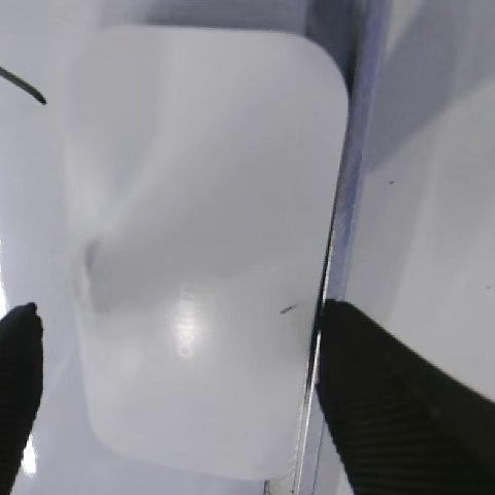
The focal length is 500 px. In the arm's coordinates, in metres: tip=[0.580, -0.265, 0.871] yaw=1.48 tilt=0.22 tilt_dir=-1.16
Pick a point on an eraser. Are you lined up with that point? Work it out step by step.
Eraser: at (200, 237)
Where the gripper would land: (183, 312)
Gap right in the picture ≈ 0.004 m
Gap up in the picture ≈ 0.021 m
Picture right, in the arm's axes = (cos(yaw), sin(yaw)) = (cos(1.48), sin(1.48)) = (0.091, 0.996)
Picture up, in the arm's axes = (-sin(yaw), cos(yaw)) = (-0.996, 0.091)
Move = gap right × picture right + gap up × picture up = 0.004 × (0.091, 0.996) + 0.021 × (-0.996, 0.091) = (-0.021, 0.006) m
New position = tip + move = (0.580, -0.265) + (-0.021, 0.006) = (0.559, -0.259) m
Distance to move = √((-0.021)² + 0.006²) = 0.022 m
Lined up (within 0.02 m)? 0.022 ≥ 0.02, so no
